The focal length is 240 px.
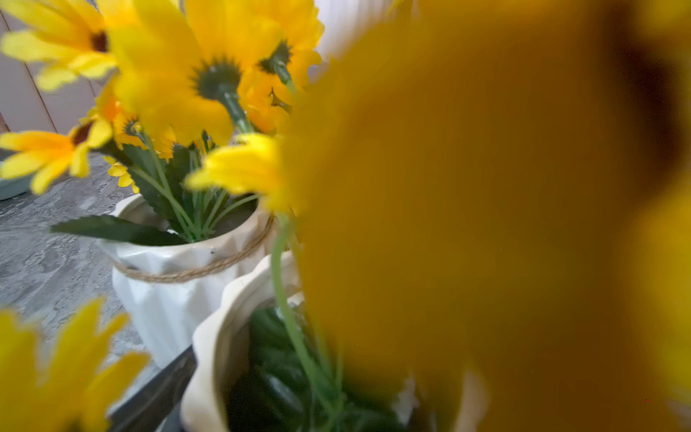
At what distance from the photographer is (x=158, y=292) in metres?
0.108

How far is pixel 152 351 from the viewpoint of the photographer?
13.1 cm

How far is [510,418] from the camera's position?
0.215 feet

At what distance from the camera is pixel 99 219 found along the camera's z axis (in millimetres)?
105

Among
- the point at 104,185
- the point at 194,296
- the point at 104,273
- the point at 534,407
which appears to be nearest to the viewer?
the point at 534,407

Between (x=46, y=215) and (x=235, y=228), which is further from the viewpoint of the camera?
(x=46, y=215)

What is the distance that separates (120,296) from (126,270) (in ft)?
0.069

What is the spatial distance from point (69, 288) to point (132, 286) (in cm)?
13.6

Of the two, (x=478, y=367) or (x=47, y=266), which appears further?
(x=47, y=266)

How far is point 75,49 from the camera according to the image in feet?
0.215

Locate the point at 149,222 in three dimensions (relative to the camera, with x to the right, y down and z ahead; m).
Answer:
(-0.101, 0.005, 0.133)

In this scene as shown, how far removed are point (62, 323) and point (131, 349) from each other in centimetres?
5.9

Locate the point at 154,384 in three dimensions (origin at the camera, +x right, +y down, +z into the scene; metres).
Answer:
(-0.049, 0.044, 0.067)

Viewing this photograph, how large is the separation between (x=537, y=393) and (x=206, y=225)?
0.138 m

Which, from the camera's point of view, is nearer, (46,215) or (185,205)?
(185,205)

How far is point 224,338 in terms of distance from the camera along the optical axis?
0.070 metres

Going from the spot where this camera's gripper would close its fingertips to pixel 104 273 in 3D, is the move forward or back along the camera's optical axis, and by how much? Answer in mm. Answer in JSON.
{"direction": "forward", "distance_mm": 103}

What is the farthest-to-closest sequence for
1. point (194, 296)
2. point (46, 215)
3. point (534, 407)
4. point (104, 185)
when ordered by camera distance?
point (104, 185), point (46, 215), point (194, 296), point (534, 407)

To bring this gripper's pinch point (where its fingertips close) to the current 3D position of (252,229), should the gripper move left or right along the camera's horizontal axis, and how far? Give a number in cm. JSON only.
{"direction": "left", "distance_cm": 4.1}

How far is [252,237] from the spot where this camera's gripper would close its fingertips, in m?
0.063

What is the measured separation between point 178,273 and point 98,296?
0.133 metres

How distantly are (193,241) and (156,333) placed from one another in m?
0.046

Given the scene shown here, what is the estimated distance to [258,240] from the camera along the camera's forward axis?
0.126m

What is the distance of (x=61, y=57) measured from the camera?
6.4 centimetres

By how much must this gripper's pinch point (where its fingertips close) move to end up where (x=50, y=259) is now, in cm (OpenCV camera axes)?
(-24.5, -1.3, 11.4)

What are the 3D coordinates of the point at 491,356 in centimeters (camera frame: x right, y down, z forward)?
(4.5, 3.8, 6.9)

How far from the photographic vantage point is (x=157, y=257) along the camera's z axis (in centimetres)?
10.2
